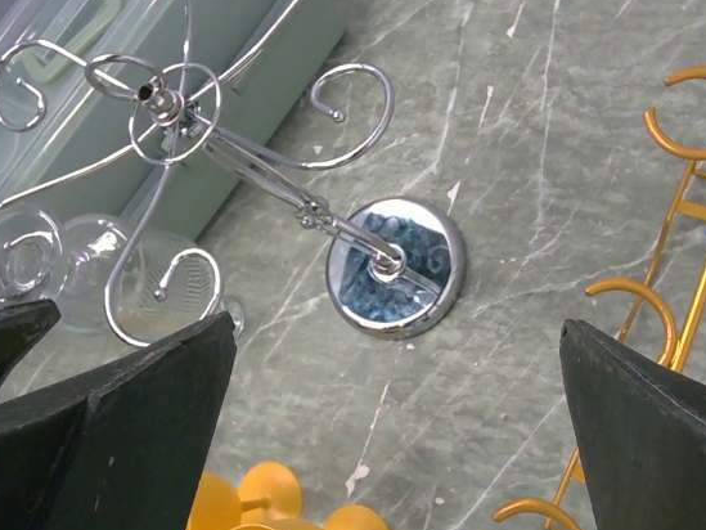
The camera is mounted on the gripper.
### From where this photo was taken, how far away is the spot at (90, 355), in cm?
72.0 centimetres

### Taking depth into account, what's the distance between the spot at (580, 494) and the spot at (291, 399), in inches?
11.5 inches

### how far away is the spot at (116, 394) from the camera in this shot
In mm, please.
98 millimetres

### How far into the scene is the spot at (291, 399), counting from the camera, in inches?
23.1 inches

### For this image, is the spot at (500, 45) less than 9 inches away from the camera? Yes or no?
no

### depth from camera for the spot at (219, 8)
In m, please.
0.549 metres

